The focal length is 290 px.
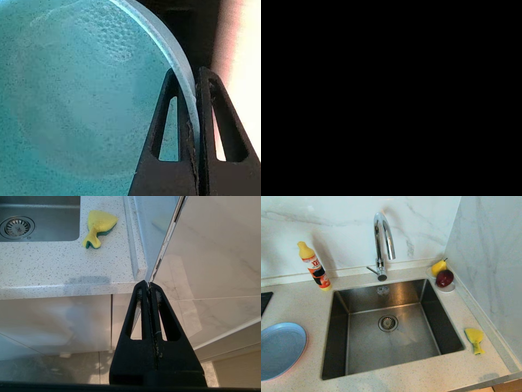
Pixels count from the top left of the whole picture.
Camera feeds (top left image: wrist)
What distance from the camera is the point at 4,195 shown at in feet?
0.594

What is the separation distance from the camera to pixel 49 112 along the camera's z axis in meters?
0.199

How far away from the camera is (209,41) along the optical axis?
19.0 centimetres

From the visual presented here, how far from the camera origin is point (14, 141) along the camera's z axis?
197 millimetres

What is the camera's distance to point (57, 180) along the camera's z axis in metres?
0.198

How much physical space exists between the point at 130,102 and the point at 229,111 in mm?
90

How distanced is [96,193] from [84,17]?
0.371ft

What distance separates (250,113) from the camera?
196 millimetres

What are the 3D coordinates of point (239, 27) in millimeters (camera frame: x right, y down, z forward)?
(72, -47, 183)

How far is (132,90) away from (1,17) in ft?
0.276

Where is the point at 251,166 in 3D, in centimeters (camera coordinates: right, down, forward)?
(3.7, 2.1, 8.5)

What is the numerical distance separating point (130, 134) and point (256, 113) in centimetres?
8.9

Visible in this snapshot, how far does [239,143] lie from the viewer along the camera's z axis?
0.309 ft

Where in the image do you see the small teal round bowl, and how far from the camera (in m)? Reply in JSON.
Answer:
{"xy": [27, 101], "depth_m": 0.198}

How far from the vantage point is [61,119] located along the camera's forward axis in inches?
7.83
